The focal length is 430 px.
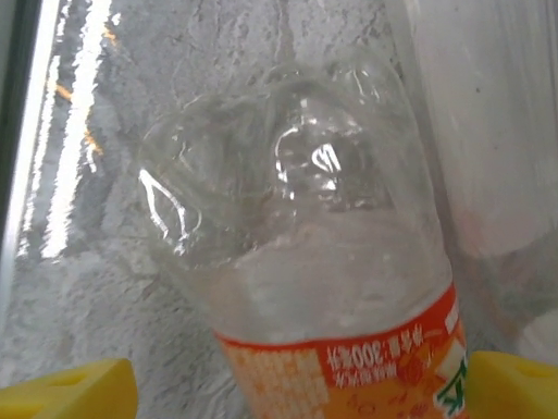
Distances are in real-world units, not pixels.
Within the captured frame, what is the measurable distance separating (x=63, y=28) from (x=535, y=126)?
0.449ft

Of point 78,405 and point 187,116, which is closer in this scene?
point 78,405

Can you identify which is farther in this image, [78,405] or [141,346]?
[141,346]

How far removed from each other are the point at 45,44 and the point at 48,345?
0.086 metres

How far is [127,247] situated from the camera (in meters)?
0.125

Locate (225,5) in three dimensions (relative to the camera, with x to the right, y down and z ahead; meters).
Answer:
(-0.014, -0.053, 0.112)

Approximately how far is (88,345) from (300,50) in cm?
10.7

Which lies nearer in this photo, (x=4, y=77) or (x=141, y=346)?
(x=4, y=77)

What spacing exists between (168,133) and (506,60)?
0.328 feet

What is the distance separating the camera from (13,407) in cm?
7.2

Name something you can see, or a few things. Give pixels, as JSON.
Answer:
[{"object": "orange-labelled bottle", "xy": [315, 310]}]

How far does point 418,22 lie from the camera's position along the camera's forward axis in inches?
4.62

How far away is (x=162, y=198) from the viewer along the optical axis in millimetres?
114

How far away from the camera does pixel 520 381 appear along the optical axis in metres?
0.072

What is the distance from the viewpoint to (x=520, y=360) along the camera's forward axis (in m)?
0.081

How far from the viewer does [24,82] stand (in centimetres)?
11.2

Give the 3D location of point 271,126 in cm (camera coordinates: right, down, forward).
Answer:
(-0.2, -2.2, 11.5)

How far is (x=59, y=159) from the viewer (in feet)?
0.384
